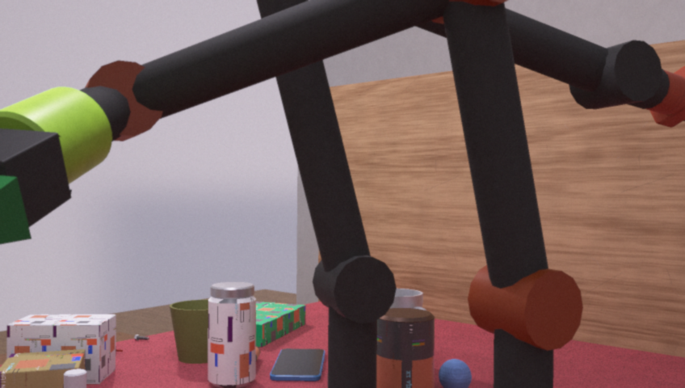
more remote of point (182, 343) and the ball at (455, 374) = point (182, 343)
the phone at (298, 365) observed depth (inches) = 35
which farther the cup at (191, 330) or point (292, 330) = point (292, 330)
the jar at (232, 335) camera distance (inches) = 32
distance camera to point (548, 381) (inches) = 20
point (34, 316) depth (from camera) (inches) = 35
